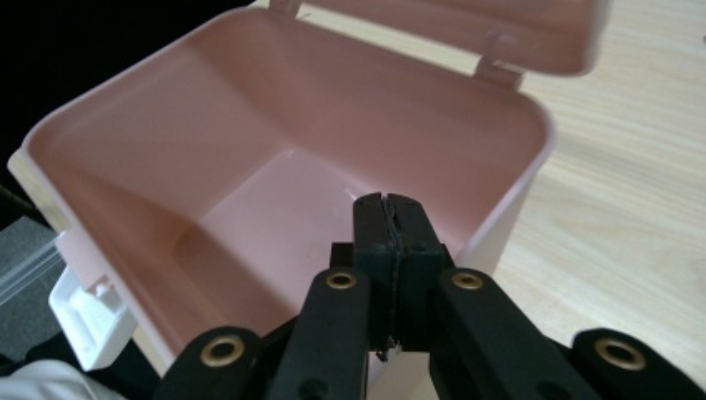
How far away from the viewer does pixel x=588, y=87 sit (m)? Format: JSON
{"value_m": 0.324}
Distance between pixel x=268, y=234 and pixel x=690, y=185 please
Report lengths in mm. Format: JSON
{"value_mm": 302}
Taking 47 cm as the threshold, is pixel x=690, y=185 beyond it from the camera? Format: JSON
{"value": false}
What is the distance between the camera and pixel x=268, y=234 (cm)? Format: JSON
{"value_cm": 27.5}
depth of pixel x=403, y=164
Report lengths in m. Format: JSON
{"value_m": 0.239}
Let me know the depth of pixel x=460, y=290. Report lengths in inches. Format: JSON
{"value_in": 2.5}
